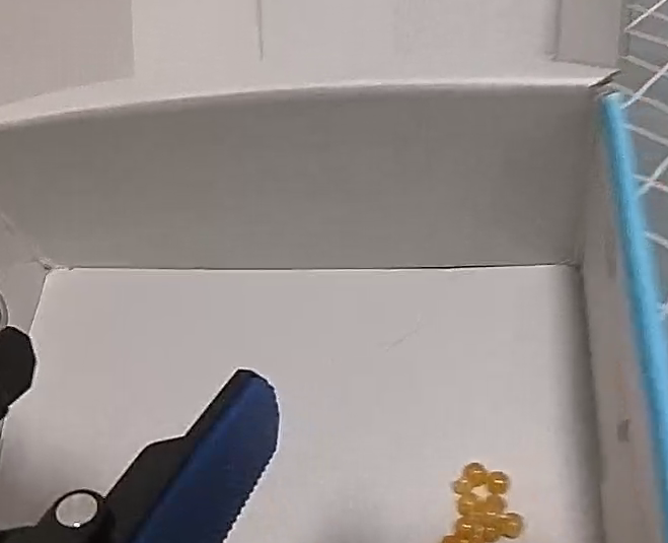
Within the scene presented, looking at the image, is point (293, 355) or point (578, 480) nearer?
point (578, 480)

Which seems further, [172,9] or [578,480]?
[172,9]

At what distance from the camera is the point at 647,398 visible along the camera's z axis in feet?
0.481

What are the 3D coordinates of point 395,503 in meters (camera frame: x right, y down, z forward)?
(0.021, 0.099, 0.256)

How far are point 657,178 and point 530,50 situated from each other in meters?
0.142

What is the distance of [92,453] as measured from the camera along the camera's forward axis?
0.997ft

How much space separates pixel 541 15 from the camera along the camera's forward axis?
394 mm

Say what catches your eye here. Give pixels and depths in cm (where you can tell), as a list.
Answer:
- white cardboard box (277, 174): 27.1 cm
- yellow bead bracelet (483, 513)

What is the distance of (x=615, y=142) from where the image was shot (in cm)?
18.9

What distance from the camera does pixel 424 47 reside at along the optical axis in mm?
423

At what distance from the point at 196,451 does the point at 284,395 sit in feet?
0.677

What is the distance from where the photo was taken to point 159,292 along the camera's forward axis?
347 millimetres

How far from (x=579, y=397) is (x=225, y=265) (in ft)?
0.637

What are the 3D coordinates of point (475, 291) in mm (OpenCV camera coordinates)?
(69, 10, 302)

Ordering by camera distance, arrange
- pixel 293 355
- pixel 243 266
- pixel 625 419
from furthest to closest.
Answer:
pixel 243 266 > pixel 293 355 > pixel 625 419

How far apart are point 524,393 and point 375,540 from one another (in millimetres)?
94

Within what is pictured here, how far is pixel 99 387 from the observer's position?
1.063 feet

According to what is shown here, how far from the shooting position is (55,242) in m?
0.350
